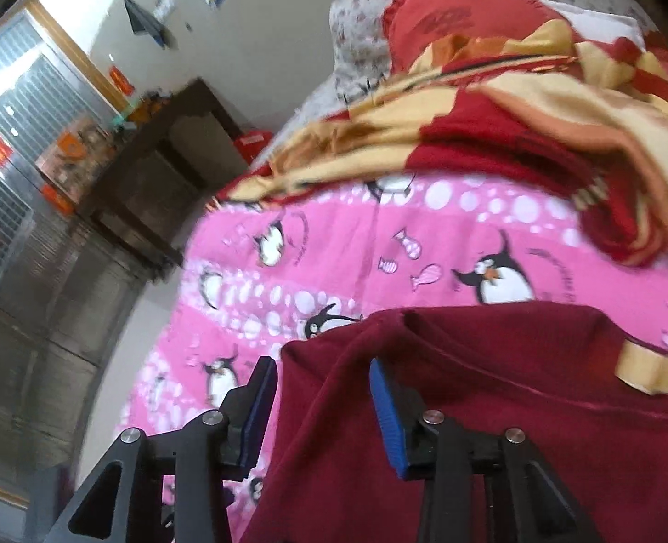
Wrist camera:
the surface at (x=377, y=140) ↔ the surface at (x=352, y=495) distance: 24.8cm
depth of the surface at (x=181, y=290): 37.4cm
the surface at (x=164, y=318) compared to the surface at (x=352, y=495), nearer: The surface at (x=352, y=495)
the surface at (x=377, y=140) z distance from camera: 21.4cm
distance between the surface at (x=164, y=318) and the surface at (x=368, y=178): 158.6cm
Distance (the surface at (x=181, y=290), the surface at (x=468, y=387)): 38.9cm
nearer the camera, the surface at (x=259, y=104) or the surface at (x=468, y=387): The surface at (x=468, y=387)
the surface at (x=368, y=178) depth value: 21.9cm
